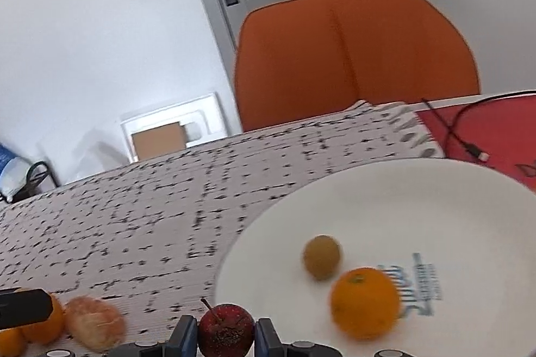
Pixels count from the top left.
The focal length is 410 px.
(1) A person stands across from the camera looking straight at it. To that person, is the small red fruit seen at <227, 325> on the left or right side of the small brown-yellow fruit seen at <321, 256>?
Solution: right
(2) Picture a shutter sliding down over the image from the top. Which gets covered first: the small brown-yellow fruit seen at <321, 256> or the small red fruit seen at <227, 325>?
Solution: the small brown-yellow fruit
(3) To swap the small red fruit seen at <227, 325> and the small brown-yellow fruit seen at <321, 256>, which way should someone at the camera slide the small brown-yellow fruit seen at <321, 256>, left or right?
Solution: left
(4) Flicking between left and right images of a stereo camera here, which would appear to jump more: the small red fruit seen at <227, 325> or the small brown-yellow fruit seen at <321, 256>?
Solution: the small red fruit
